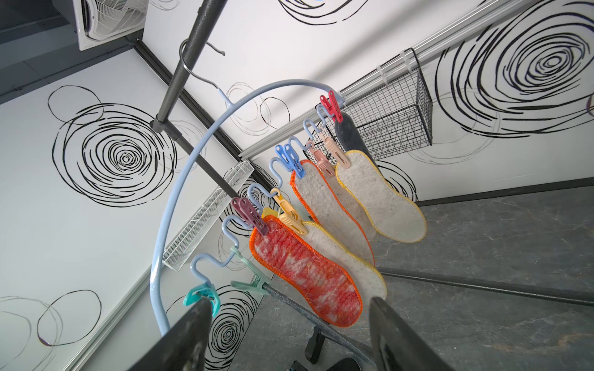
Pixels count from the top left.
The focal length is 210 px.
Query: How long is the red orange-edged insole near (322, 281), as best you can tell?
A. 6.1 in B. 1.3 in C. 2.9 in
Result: A
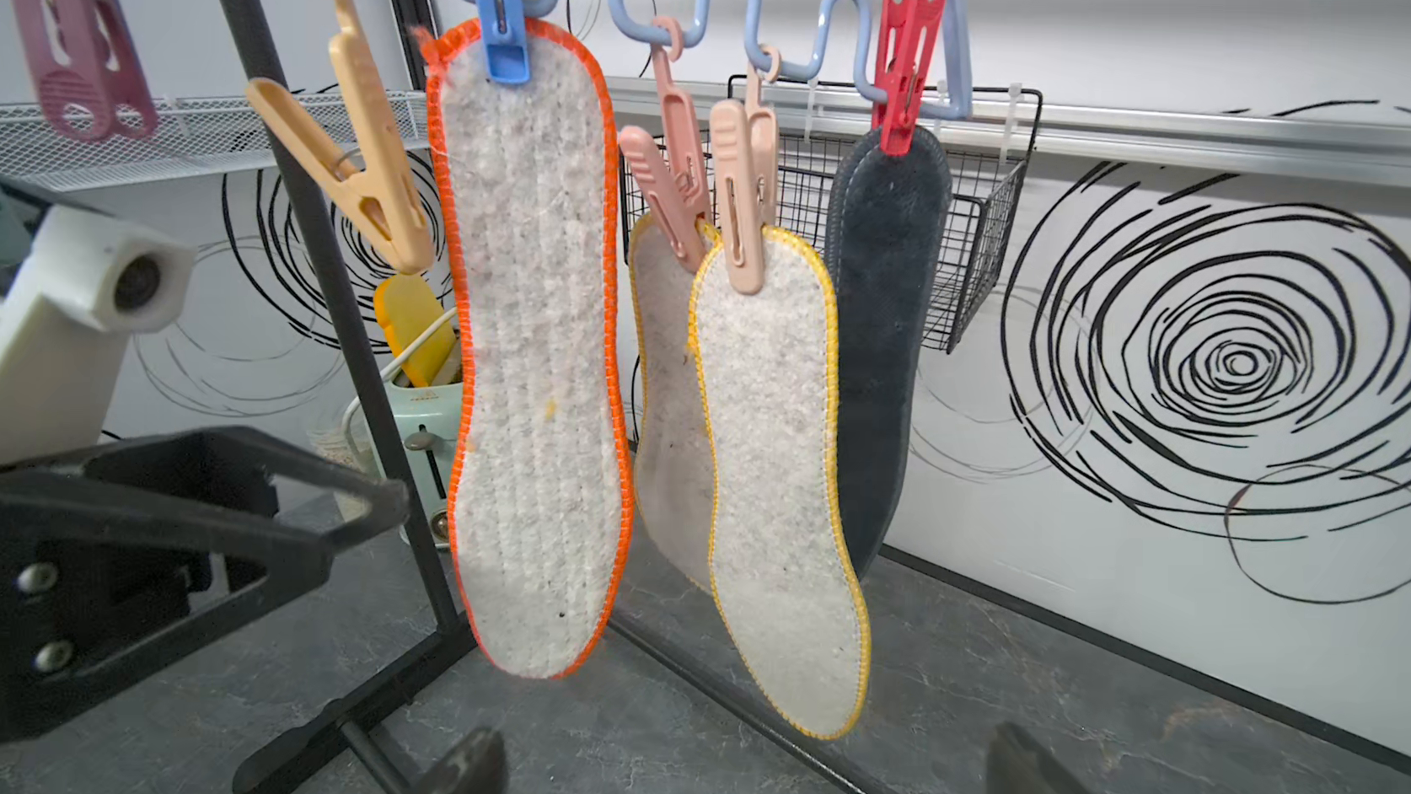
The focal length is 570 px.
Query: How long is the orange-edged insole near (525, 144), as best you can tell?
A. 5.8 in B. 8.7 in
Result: B
